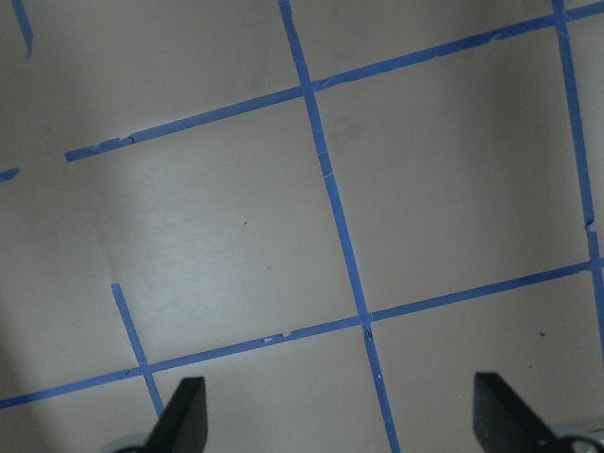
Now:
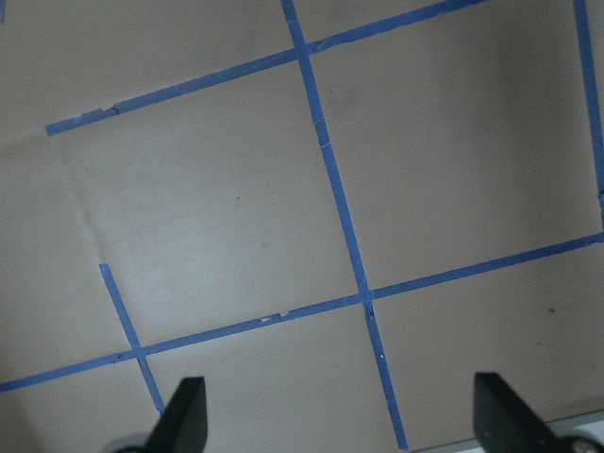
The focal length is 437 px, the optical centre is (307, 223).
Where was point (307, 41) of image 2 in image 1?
[312, 80]
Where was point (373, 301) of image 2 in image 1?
[371, 323]
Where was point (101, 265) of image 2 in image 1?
[113, 285]
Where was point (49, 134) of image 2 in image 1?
[68, 160]
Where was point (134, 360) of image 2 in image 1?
[141, 376]
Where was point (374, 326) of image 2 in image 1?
[372, 347]
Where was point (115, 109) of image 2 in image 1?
[131, 138]
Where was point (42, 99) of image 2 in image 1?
[63, 128]
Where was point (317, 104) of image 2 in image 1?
[321, 137]
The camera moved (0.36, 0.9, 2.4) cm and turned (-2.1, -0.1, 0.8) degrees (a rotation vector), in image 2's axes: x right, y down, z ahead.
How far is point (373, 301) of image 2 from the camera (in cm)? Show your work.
Match in image 1: (371, 323)
Lens distortion: small
Without the rotation = (371, 323) rotated by (2.1, 0.1, -0.8) degrees = (373, 305)
Disparity in y = 305 - 301 = 4 px, too small to triangulate
Depth ~ 43.9 cm
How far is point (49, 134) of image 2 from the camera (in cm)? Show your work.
Match in image 1: (68, 160)
Lens distortion: small
Without the rotation = (68, 160) rotated by (2.1, 0.1, -0.8) degrees = (67, 147)
Disparity in x = 67 - 49 = 18 px
Pixels from centre = 67 - 307 = -240 px
Depth = (focal length * move right - pixels from centre * move ahead) / disparity = (437 * 0.36 - (-240) * 2.4) / 18 = (157.32 - (-576)) / 18 = 733.32 / 18 = 40.7 cm
